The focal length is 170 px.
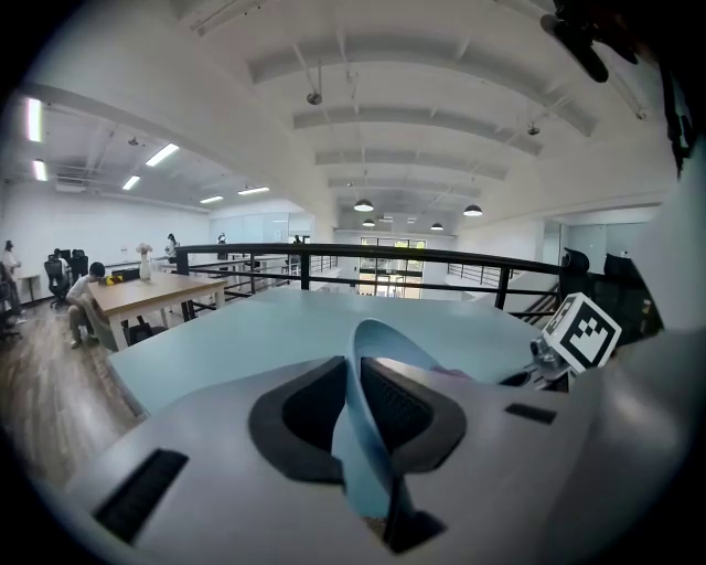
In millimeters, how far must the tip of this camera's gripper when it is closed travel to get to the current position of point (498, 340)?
531

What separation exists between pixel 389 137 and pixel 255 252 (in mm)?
4097

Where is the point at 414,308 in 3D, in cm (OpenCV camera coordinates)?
(26.1, 13.6, 68.4)

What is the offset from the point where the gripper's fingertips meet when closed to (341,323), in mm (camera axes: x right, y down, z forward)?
(-46, 95, 400)

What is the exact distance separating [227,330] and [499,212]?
6887 mm

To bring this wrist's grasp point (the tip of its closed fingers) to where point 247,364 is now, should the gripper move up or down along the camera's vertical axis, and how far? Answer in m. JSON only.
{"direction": "down", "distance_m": 0.121}

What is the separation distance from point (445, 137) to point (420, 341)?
15.273ft

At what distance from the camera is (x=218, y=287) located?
0.960 metres

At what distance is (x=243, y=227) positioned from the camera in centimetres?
510.4

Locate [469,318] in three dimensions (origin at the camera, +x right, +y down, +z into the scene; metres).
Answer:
(0.457, 0.164, 0.570)

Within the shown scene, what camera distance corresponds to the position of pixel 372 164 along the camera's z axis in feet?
14.446

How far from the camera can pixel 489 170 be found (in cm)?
358.6

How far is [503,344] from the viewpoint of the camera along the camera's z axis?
1.189ft

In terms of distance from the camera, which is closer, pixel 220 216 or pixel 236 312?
pixel 236 312

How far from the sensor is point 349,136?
328.9 cm

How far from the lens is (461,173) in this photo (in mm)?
4023

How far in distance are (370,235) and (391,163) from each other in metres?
2.755

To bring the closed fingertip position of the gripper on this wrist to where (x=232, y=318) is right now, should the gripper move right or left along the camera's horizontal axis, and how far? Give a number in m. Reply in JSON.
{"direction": "left", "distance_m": 0.399}

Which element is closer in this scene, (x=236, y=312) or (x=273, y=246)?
(x=236, y=312)

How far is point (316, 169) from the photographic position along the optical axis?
4418mm

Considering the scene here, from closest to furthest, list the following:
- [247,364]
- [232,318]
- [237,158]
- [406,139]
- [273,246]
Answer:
[247,364]
[232,318]
[273,246]
[237,158]
[406,139]

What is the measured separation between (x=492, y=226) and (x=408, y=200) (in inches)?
124.98

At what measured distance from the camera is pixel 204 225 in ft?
15.603

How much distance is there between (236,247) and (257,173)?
6.881ft

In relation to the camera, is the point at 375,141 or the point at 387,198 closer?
the point at 375,141

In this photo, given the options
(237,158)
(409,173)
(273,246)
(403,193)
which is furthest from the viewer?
(403,193)

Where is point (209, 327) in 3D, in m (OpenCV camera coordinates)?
(-0.417, 0.146, 0.382)
